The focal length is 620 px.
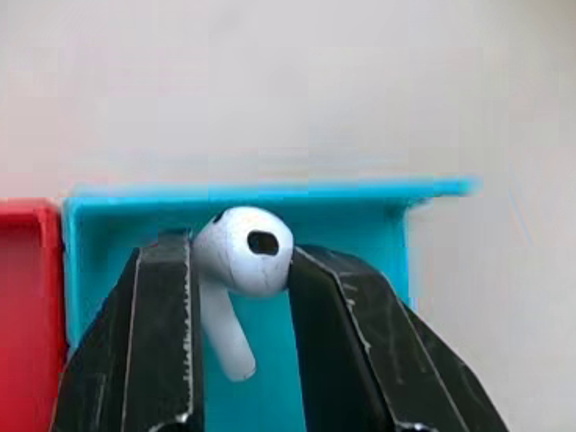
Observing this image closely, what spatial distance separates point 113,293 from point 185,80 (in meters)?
0.07

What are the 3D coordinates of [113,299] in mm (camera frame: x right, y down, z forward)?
(-21, 10, 74)

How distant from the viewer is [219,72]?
138 mm

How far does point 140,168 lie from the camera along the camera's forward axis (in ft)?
0.43

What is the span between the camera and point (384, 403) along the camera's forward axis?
0.208ft

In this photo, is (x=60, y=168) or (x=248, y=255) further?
(x=60, y=168)

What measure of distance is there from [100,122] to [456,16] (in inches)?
3.43

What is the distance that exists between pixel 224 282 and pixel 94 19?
0.241 feet

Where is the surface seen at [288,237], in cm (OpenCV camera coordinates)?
(0.0, 0.3, 9.7)

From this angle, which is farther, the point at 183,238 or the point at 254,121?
the point at 254,121

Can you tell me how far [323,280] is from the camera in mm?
82

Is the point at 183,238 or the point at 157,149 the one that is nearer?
the point at 183,238

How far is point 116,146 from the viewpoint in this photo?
131mm

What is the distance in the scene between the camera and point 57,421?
5.8 centimetres

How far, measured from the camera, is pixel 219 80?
0.14m

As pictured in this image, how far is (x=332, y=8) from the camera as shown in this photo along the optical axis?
0.15 m

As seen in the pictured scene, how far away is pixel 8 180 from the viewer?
12.2cm

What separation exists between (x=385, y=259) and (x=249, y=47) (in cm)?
5.6

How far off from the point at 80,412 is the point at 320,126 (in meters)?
0.10

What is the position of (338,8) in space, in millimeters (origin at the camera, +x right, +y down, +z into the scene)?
(11, -48, 147)
